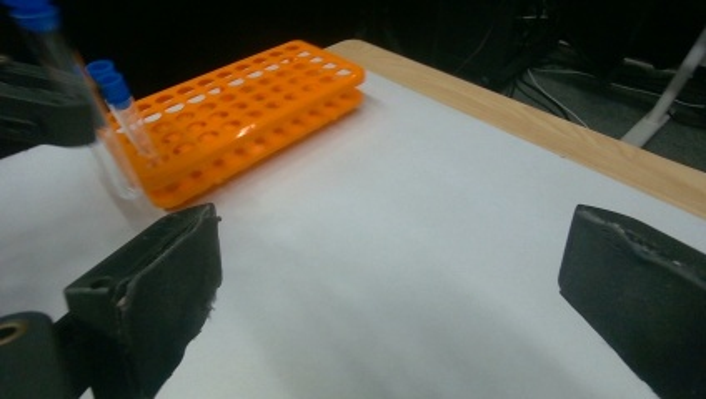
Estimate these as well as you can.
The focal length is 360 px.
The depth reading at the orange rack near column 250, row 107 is 33.6 centimetres.
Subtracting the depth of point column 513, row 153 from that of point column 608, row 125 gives 107.5 centimetres.
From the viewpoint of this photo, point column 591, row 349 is 21.6 centimetres away.
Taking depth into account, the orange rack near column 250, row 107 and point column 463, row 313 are 25.2 centimetres apart.
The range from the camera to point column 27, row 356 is 5.0 centimetres.
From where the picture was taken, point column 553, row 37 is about 174.7 centimetres away.
